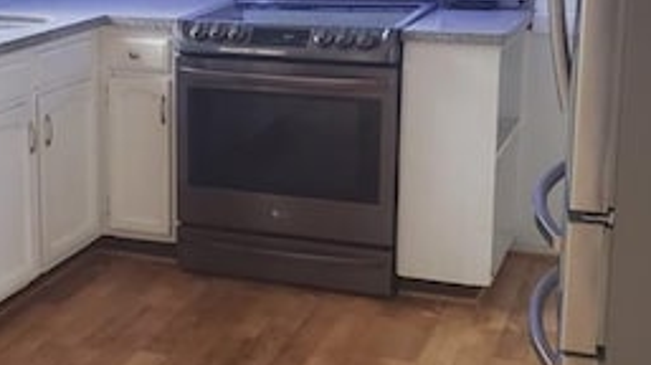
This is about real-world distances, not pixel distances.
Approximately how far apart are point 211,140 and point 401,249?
2.46ft

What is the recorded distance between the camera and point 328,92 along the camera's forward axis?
12.9 ft

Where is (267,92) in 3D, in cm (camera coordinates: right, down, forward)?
(-20, -31, 398)

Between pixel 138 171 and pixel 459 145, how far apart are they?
1178 millimetres

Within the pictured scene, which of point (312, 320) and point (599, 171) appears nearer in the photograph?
point (599, 171)

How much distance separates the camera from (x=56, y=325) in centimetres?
373

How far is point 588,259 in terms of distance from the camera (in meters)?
2.02

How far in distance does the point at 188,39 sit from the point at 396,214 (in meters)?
0.92

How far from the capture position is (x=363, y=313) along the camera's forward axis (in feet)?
13.0

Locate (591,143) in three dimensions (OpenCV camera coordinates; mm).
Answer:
(420, -65, 1958)

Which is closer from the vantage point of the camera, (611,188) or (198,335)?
(611,188)

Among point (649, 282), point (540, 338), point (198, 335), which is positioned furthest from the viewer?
point (198, 335)

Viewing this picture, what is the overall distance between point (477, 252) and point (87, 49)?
59.7 inches

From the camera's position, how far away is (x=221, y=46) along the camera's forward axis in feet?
13.1

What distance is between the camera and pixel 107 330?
3715mm

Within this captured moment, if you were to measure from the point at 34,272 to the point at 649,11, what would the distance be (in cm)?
258

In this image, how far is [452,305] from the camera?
406 centimetres

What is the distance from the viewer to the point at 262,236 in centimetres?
415

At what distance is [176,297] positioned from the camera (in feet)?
13.2

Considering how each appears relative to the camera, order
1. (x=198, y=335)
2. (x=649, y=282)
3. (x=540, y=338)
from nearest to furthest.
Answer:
(x=649, y=282) < (x=540, y=338) < (x=198, y=335)

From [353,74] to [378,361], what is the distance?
0.93 metres

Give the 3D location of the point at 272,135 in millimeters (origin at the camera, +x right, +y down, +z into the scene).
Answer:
(-184, -161, 4035)

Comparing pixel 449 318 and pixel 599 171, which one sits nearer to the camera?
pixel 599 171
